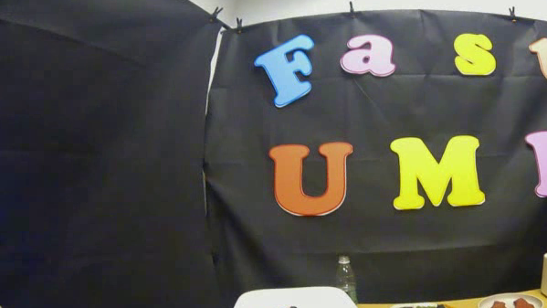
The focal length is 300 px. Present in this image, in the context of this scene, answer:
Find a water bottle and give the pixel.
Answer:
(345, 278)

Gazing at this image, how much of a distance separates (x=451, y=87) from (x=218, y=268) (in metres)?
1.26

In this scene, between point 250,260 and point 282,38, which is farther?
point 282,38

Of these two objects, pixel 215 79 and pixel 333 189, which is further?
pixel 215 79

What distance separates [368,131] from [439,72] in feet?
1.36

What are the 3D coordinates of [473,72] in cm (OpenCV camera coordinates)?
(77.3, -41.4, 94.6)

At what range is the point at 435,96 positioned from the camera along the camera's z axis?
1.00m

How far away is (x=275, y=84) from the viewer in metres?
1.25

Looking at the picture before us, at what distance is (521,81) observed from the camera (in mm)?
831

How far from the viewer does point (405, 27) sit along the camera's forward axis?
3.730 feet

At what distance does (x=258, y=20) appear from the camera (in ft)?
4.98

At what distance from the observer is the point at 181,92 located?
1.13m

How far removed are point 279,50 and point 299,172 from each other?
0.65 meters

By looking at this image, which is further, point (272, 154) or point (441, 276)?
point (272, 154)

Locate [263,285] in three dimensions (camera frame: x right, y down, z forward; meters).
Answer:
(-0.074, 0.566, 1.039)

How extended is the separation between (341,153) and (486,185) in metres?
0.57

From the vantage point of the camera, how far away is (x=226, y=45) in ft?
4.68

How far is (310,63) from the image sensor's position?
122.5cm
